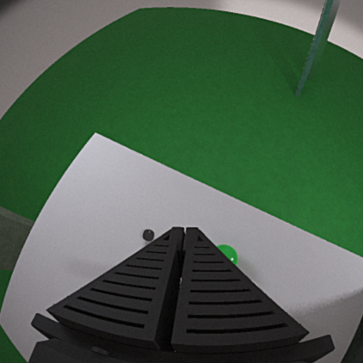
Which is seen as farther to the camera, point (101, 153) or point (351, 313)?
point (101, 153)

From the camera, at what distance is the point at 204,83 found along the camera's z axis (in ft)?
6.323

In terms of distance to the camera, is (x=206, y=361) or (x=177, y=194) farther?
(x=177, y=194)

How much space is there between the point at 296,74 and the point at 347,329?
2597 millimetres

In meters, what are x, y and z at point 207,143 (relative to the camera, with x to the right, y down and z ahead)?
(0.214, -0.317, 1.584)

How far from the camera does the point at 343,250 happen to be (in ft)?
1.043

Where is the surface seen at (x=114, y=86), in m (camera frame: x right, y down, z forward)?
(-0.855, -1.166, 2.146)

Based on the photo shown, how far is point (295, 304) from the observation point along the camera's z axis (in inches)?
11.64

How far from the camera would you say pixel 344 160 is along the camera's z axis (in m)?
1.334

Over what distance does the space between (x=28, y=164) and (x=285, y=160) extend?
2.715 metres

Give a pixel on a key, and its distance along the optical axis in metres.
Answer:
(148, 236), 0.404 metres

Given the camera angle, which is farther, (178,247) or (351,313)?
(351,313)

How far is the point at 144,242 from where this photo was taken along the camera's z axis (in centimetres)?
40.3

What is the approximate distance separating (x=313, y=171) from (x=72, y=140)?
2335 mm

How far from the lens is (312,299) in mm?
292

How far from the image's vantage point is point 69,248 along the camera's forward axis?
0.419m

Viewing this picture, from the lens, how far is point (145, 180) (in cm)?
46.5

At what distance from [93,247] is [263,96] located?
6.547 ft
